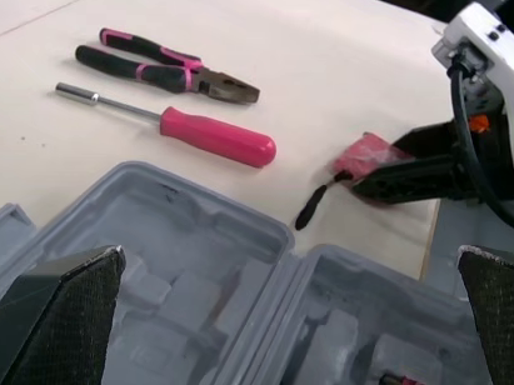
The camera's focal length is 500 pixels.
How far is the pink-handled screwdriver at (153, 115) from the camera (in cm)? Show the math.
Actual span ≈ 17.7 cm
Endpoints: (58, 84), (274, 156)
Span in pixels = √((274 - 58)² + (156 - 84)²) = 228 px
Distance from the camera = focal length · actual span / span in pixels = 500 · 17.7 / 228 = 38.8 cm
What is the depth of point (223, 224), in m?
0.298
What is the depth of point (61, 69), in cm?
40.7
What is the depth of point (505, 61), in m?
0.272
